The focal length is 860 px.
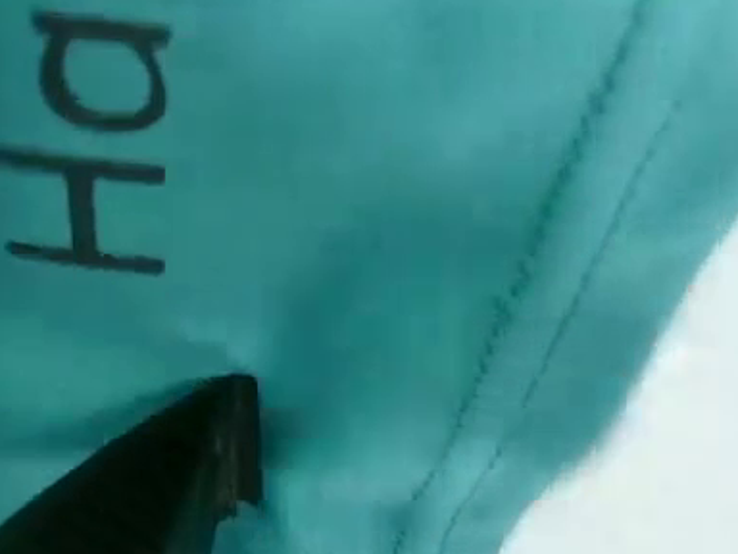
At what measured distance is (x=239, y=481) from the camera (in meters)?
0.127

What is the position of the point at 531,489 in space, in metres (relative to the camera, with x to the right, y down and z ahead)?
(0.027, 0.035, 0.144)

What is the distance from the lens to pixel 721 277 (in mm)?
128

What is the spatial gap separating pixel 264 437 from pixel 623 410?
0.057 m

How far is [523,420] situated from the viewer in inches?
5.31

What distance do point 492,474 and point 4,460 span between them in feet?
0.257

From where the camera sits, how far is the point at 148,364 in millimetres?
130

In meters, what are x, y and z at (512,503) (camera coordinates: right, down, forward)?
(0.024, 0.037, 0.145)

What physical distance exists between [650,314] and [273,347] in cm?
5.4

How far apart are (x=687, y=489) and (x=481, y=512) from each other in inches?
1.41

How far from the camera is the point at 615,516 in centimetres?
15.4

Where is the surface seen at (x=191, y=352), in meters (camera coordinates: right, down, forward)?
(-0.027, 0.011, 0.129)

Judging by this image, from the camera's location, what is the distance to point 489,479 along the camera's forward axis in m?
0.141

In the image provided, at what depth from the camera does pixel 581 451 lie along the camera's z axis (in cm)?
14.2

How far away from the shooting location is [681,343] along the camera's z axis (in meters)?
0.134

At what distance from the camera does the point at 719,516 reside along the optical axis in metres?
0.155

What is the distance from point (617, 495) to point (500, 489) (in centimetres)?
2.3
